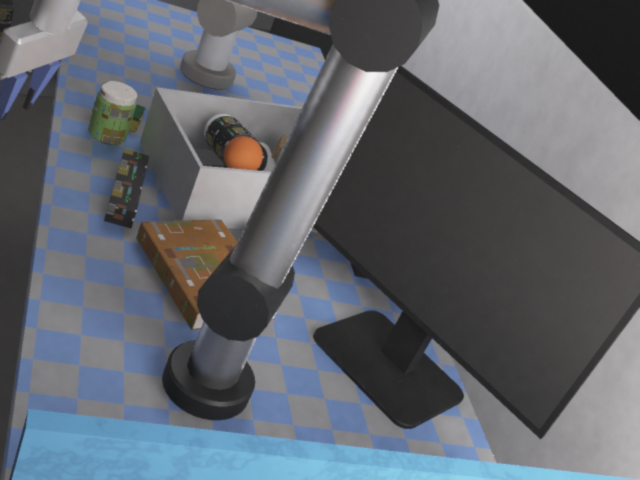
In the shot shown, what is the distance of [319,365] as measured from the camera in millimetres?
1292

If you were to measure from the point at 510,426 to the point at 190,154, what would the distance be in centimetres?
76.2

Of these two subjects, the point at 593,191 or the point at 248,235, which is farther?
the point at 593,191

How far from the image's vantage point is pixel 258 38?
7.517 ft

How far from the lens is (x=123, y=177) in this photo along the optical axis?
1.445m

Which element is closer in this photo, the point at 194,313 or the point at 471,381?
the point at 194,313

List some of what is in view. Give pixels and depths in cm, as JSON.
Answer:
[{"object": "monitor", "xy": [470, 266], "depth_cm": 120.7}, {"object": "box", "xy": [127, 189], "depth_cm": 142.0}]

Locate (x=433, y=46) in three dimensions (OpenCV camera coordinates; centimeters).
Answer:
(29.0, -49.5, 218.4)

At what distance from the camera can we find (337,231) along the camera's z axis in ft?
4.490

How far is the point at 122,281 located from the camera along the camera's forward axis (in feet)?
4.197

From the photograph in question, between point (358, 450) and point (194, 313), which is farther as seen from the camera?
point (194, 313)

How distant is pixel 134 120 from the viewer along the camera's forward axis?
163.3 centimetres

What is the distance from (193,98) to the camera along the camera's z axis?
5.260 ft

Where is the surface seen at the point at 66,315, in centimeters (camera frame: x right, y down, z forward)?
(-34.9, 10.4, 117.7)

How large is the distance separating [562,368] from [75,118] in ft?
3.272

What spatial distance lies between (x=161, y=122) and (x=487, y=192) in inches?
25.52

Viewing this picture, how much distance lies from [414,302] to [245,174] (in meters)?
0.369

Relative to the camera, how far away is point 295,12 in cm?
85.7
